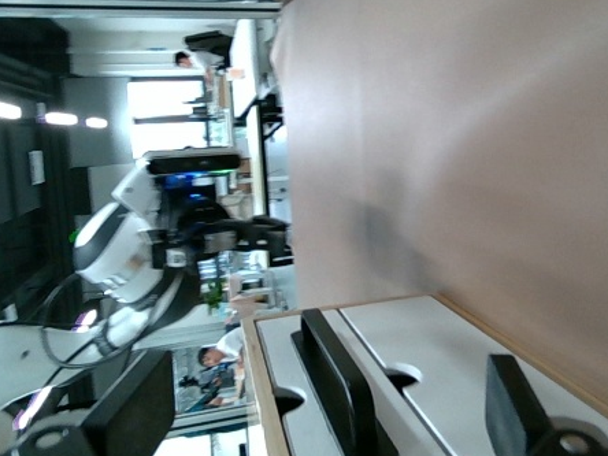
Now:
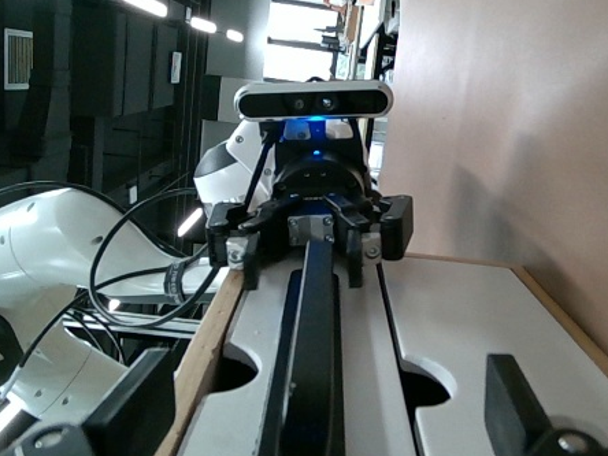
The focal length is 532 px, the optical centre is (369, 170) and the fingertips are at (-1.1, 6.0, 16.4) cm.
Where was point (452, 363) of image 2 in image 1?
[415, 362]
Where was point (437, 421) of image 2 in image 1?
[419, 397]
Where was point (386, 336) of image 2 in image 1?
[367, 354]
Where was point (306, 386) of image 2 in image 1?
[354, 383]
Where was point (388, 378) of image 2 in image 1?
[380, 379]
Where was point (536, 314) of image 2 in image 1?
[456, 321]
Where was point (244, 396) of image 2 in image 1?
[306, 409]
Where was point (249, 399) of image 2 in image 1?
[310, 410]
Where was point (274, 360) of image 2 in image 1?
[312, 387]
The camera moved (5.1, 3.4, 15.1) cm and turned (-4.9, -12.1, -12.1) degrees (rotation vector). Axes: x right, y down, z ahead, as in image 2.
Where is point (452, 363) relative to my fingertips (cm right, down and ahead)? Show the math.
In image 1: (415, 362)
Lens distortion: small
With the camera's turn undone = (415, 362) rotated by (4.9, 12.1, 12.1) degrees = (491, 335)
Parallax in x = 491 - 452 = 39 px
Pixels from centre = 491 - 369 = 122 px
Depth = (focal length * move right - pixels from centre * move ahead) / parallax = (532 * 5.1 - 122 * 15.1) / 39 = (2713.2 - 1842.2) / 39 = 871 / 39 = 22.3 cm
Right of the camera = (x - centre x) * depth / focal length = (452 - 369) * 22.3 / 532 = 3.5 cm
Down from the camera = (y - centre y) * depth / focal length = (363 - 170) * 22.3 / 532 = 8.1 cm
Offset = (right, down, depth) - fingertips = (3.5, 8.1, 22.3) - (-1.1, 6.0, 16.4) = (4.6, 2.1, 5.9) cm
Between the fingers? no
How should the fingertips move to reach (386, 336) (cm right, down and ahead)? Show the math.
In image 1: (367, 354)
Lens distortion: small
With the camera's turn undone = (367, 354) rotated by (4.9, 12.1, 12.1) degrees = (445, 314)
Parallax in x = 445 - 386 = 59 px
Pixels from centre = 445 - 369 = 76 px
Depth = (focal length * move right - pixels from centre * move ahead) / parallax = (532 * 5.1 - 76 * 15.1) / 59 = (2713.2 - 1147.6) / 59 = 1565.6 / 59 = 26.5 cm
Right of the camera = (x - centre x) * depth / focal length = (386 - 369) * 26.5 / 532 = 0.8 cm
Down from the camera = (y - centre y) * depth / focal length = (336 - 170) * 26.5 / 532 = 8.3 cm
Offset = (right, down, depth) - fingertips = (0.8, 8.3, 26.5) - (-1.1, 6.0, 16.4) = (1.9, 2.3, 10.1) cm
Between the fingers? no
